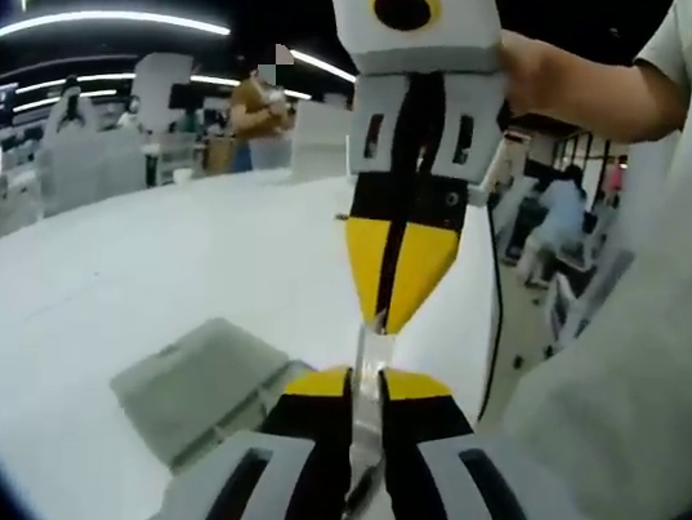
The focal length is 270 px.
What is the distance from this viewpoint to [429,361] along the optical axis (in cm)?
32.4

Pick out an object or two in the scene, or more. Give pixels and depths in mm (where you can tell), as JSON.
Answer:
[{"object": "fixture", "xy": [201, 386], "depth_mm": 222}, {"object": "black cable", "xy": [498, 325]}, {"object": "thin clear divider", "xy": [362, 396]}]

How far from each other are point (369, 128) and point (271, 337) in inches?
11.08

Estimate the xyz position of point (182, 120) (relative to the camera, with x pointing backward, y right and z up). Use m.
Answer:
(-2.890, -2.264, 1.859)

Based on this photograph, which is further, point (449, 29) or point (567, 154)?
point (567, 154)

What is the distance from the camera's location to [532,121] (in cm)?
423.7

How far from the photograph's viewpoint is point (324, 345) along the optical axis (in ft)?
1.088

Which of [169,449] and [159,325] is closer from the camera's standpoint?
[169,449]

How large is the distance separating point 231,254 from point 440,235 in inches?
18.76

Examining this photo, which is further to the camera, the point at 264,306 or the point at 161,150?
the point at 161,150

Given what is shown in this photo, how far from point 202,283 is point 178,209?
428 mm

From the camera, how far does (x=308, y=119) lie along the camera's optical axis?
1082 millimetres

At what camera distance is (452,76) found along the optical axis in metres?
0.099

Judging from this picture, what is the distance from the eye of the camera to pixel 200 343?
269 millimetres

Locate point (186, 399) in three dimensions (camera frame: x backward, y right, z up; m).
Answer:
(-0.201, -0.152, -0.131)

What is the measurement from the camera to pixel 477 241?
0.798 m

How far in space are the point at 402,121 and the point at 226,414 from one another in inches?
9.35

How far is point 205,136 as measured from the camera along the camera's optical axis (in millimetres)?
3387
